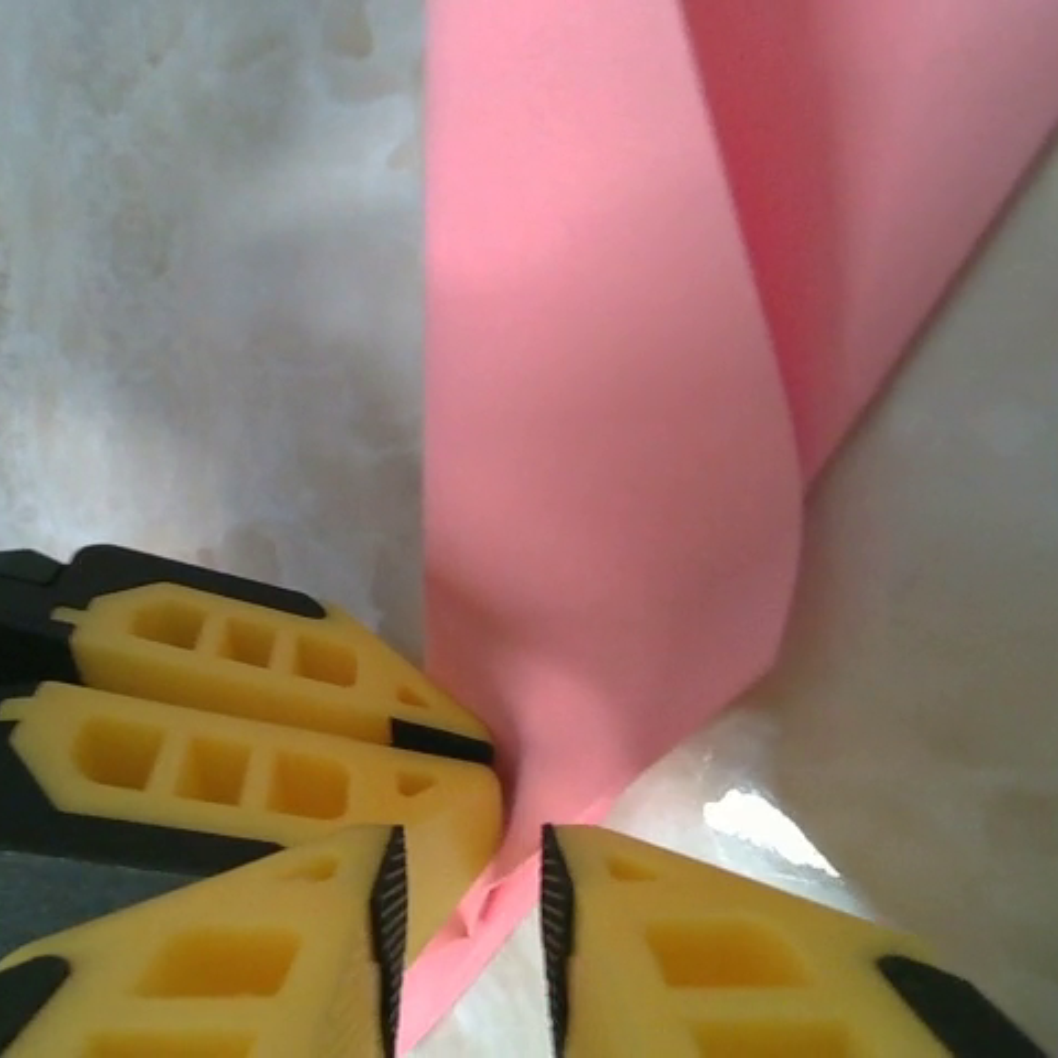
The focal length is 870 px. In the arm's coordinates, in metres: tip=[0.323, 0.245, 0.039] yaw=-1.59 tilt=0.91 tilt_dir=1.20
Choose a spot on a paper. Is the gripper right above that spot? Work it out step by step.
Paper: pixel (602, 441)
Going straight down, the gripper lands at: (643, 788)
Gap right in the image ≈ -0.006 m
Gap up in the image ≈ 0.044 m
Image right, in the arm's axes = (cos(yaw), sin(yaw)) = (cos(-1.59), sin(-1.59)) = (-0.019, -1.000)
Image up, in the arm's axes = (-sin(yaw), cos(yaw)) = (1.000, -0.019)
Move = gap right × image right + gap up × image up = -0.006 × (-0.019, -1.000) + 0.044 × (1.000, -0.019) = (0.044, 0.005) m
Goal = tip + move = (0.323, 0.245) + (0.044, 0.005) = (0.367, 0.250) m
Length of the move = √(0.044² + 0.005²) = 0.044 m
Lined up (within 0.02 m)? 0.044 ≥ 0.02, so no
